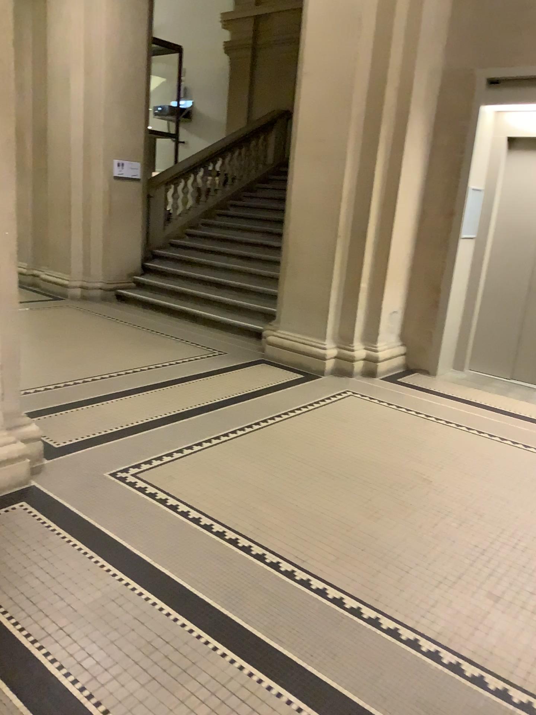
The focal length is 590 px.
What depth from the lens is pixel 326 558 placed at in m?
2.58

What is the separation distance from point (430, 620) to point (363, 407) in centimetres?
236

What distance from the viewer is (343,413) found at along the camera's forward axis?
438cm

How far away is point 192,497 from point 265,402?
1.55 meters

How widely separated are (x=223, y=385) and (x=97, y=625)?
278 centimetres

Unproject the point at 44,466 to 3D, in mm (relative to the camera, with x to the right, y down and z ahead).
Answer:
(-1175, 617, 3141)

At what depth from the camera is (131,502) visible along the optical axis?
289cm

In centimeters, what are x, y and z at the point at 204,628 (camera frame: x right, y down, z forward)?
(-22, 99, 210)

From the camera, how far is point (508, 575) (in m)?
2.58

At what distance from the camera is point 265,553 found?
2.59 meters

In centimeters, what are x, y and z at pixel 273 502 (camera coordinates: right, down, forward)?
(3, 78, 302)

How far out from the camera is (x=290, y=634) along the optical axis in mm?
2115

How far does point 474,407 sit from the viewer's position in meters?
4.75

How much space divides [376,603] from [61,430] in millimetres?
2195

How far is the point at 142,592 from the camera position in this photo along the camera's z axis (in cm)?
226

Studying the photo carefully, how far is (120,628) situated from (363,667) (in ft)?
2.76

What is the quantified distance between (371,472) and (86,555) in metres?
1.70

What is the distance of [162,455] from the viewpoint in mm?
3465
